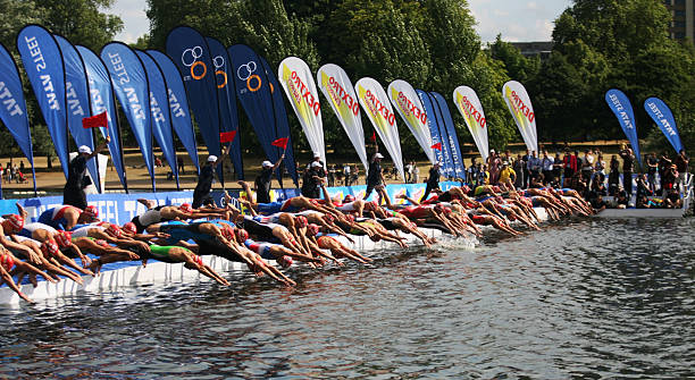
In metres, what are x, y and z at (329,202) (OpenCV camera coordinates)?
(-0.44, 0.32, 20.48)

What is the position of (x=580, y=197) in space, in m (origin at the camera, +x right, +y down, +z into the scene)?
(9.78, 0.33, 34.00)

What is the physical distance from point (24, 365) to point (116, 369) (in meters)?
1.21

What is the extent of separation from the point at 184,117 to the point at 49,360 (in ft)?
54.7

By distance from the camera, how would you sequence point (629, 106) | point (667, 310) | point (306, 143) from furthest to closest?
point (306, 143)
point (629, 106)
point (667, 310)

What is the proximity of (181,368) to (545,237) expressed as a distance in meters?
17.2

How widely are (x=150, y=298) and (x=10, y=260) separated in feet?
8.39

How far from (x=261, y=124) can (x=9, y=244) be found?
52.1ft

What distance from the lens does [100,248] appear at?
15.2m

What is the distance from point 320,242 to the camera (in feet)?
60.7

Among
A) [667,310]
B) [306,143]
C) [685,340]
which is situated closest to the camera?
[685,340]

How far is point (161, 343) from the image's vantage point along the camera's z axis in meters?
11.7

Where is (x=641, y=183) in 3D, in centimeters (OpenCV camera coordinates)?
(1263, -29, 3491)

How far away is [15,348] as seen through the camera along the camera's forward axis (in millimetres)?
11266

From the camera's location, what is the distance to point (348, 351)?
11.3m

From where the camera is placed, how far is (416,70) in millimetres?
62719

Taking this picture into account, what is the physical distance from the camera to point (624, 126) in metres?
38.9

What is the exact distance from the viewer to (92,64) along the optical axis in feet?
79.0

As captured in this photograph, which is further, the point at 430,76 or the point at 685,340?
the point at 430,76

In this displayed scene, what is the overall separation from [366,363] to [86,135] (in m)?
15.1

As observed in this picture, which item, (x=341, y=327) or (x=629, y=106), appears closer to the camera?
(x=341, y=327)

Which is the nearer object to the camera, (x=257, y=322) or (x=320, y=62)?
(x=257, y=322)

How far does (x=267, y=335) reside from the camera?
12.2 m
